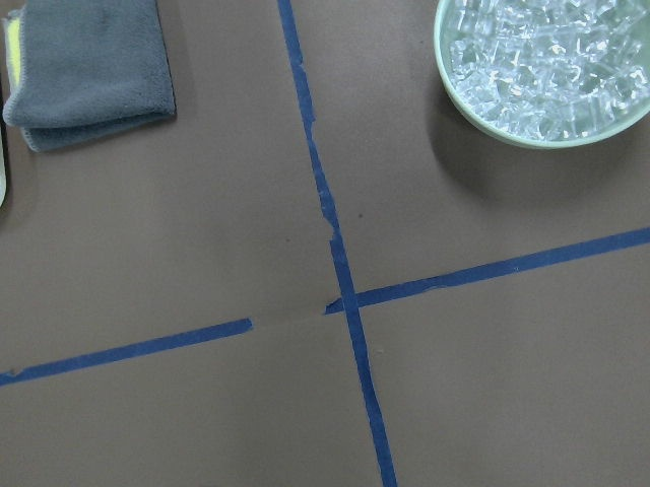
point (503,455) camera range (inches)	12.1
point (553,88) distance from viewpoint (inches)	11.2
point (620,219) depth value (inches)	12.0
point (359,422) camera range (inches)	12.6
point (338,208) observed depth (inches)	13.1
